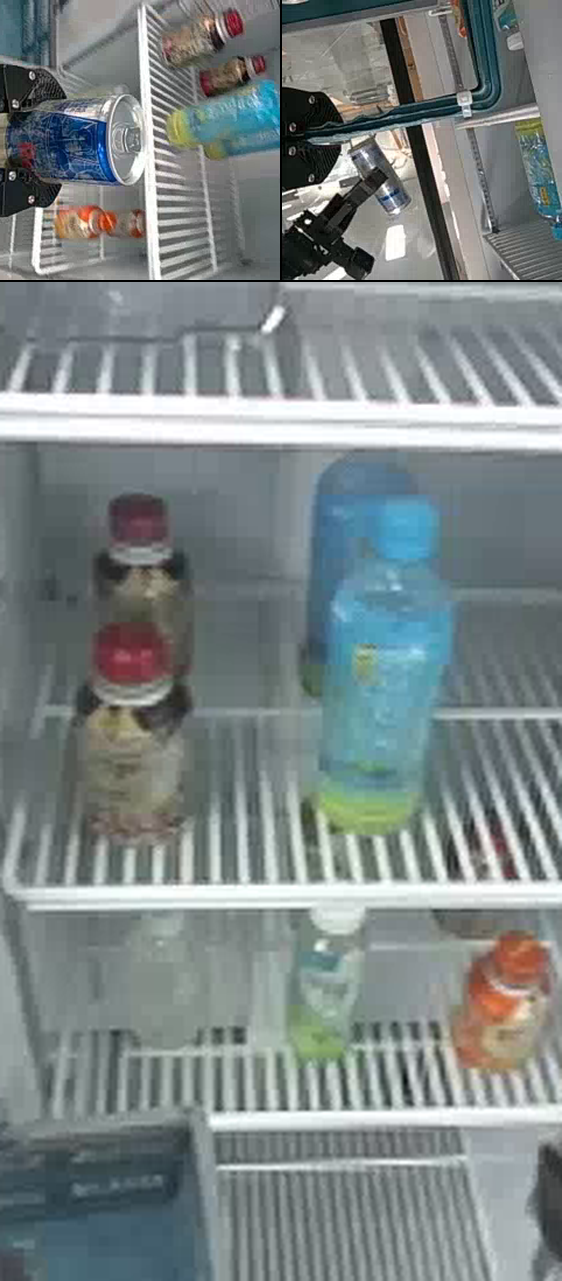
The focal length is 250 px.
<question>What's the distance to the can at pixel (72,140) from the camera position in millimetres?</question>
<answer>152 mm</answer>
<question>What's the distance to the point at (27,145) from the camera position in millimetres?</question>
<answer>164 mm</answer>
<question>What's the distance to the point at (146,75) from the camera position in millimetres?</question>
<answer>386 mm</answer>
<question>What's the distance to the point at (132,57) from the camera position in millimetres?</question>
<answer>584 mm</answer>
